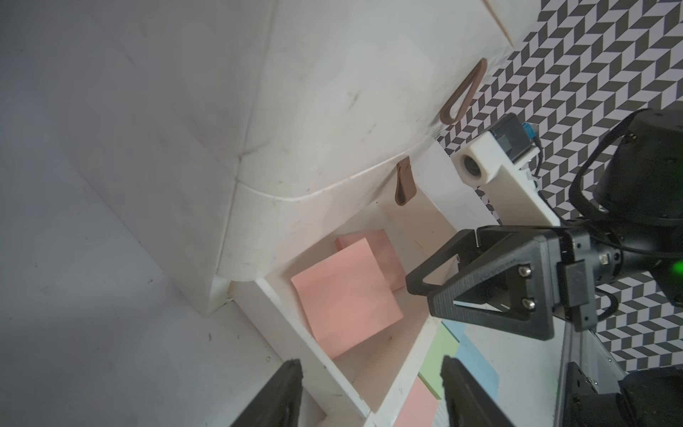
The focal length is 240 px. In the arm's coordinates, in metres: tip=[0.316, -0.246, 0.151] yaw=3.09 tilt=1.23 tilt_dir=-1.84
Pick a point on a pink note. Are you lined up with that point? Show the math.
Pink note: pixel (349, 304)
Where the gripper would land if lowered straight down: (270, 400)
Error right in the picture ≈ 0.052 m
Error up in the picture ≈ 0.074 m
Picture right, in the arm's axes = (cos(yaw), sin(yaw)) = (cos(3.09), sin(3.09)) = (-0.999, 0.052)
Picture up, in the arm's axes = (-sin(yaw), cos(yaw)) = (-0.052, -0.999)
Move = error right × picture right + error up × picture up = 0.052 × (-0.999, 0.052) + 0.074 × (-0.052, -0.999) = (-0.056, -0.071) m
New position = tip + move = (0.316, -0.246) + (-0.056, -0.071) = (0.260, -0.317) m
Distance to move = √((-0.056)² + (-0.071)²) = 0.090 m
Lined up (within 0.02 m)? 0.090 ≥ 0.02, so no
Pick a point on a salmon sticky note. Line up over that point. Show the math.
Salmon sticky note: pixel (418, 411)
Where the gripper would land if lowered straight down: (270, 400)
Error right in the picture ≈ 0.150 m
Error up in the picture ≈ 0.001 m
Picture right, in the arm's axes = (cos(yaw), sin(yaw)) = (cos(3.09), sin(3.09)) = (-0.999, 0.052)
Picture up, in the arm's axes = (-sin(yaw), cos(yaw)) = (-0.052, -0.999)
Move = error right × picture right + error up × picture up = 0.150 × (-0.999, 0.052) + 0.001 × (-0.052, -0.999) = (-0.150, 0.007) m
New position = tip + move = (0.316, -0.246) + (-0.150, 0.007) = (0.166, -0.239) m
Distance to move = √((-0.150)² + 0.007²) = 0.150 m
Lined up before moving (within 0.02 m)? 0.150 ≥ 0.02, so no
